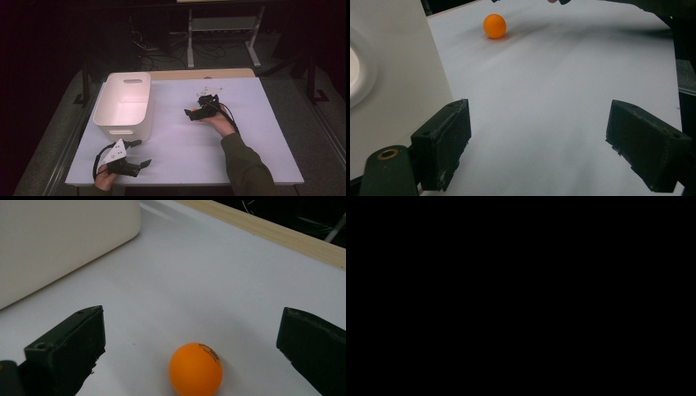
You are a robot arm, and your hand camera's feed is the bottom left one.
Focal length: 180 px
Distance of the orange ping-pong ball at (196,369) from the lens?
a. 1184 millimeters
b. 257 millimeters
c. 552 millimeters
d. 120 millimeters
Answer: d
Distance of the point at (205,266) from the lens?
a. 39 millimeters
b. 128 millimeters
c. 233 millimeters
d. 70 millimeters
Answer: c
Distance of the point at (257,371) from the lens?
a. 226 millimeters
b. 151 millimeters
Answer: b
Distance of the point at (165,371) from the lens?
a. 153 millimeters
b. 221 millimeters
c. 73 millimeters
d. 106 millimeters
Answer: a
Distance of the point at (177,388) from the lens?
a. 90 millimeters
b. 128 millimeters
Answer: b
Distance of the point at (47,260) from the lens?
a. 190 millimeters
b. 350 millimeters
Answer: a
